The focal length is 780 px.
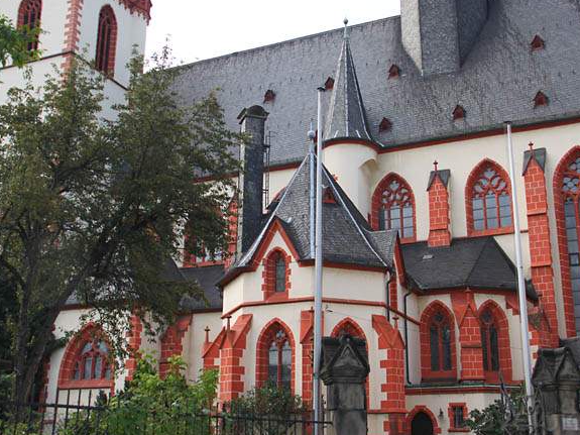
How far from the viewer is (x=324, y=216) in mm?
23168

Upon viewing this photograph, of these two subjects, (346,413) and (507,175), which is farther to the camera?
(507,175)

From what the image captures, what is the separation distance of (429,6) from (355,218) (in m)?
12.2

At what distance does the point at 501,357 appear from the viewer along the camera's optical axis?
24337 mm

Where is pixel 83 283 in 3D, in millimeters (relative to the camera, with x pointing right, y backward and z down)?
(-5399, -20381, 1712)

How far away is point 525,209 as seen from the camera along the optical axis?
88.2ft

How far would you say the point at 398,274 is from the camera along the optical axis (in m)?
23.6

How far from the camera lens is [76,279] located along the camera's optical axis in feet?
62.9

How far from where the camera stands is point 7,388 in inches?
877

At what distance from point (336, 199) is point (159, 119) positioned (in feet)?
21.9

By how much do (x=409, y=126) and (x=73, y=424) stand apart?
71.9ft

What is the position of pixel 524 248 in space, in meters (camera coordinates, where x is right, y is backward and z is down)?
(7.94, -26.43, 1.06)

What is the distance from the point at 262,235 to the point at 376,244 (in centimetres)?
341

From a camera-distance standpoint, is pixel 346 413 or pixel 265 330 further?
pixel 265 330

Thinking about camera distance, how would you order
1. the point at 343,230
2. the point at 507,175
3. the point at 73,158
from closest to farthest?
the point at 73,158, the point at 343,230, the point at 507,175

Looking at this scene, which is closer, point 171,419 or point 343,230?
point 171,419

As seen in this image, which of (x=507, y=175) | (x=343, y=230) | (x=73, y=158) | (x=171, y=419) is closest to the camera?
(x=171, y=419)

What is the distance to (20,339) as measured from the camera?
18.2 metres

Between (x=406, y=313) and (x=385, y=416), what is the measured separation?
4265 millimetres

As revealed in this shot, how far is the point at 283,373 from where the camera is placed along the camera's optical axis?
2151cm

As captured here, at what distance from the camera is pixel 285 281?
22.0 meters

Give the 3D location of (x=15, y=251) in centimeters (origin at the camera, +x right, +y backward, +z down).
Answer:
(-705, -2006, 88)

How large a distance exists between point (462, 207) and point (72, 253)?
14.5m
